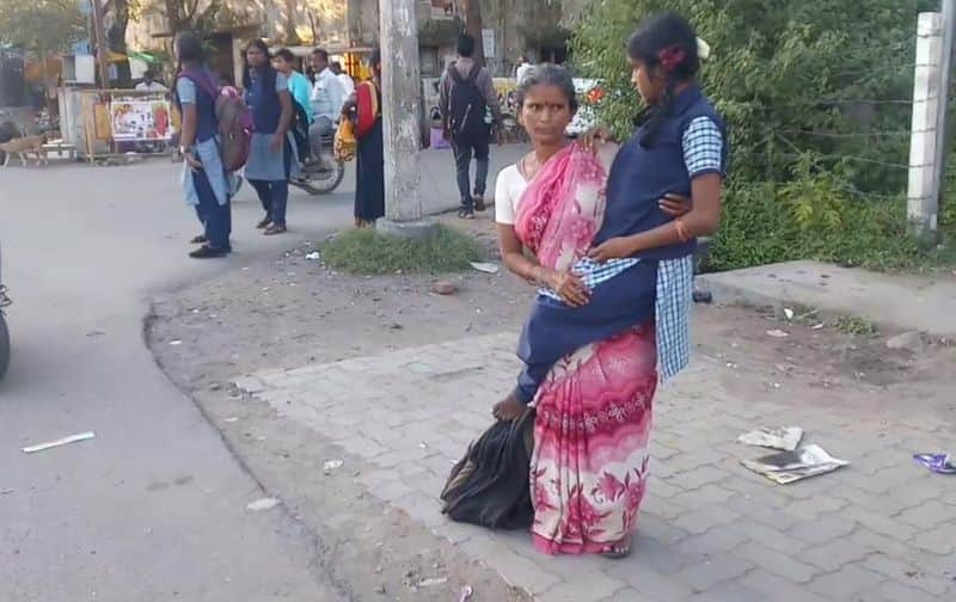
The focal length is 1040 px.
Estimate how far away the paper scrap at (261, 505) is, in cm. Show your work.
Edge pixels: (247, 506), (279, 502)
True size ≈ 12.6 cm
Apparent size = √((279 - 247)² + (506 - 502)²) = 32 px
Distance from the camera = focal length × true size / apparent size = 1040 × 12.6 / 32 = 409.5 cm
